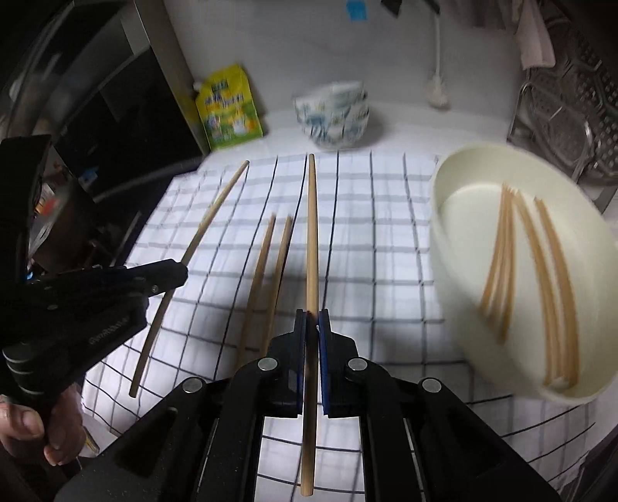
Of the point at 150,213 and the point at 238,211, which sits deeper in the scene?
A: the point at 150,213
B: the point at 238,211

A

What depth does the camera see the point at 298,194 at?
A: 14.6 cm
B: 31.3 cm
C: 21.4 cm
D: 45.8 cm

B

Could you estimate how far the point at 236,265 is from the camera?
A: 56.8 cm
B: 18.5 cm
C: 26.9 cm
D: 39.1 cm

C

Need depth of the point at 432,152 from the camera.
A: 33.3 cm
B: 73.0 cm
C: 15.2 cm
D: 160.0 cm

A

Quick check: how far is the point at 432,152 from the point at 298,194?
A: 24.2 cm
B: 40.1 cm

A

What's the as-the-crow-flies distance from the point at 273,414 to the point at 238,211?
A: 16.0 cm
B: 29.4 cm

B

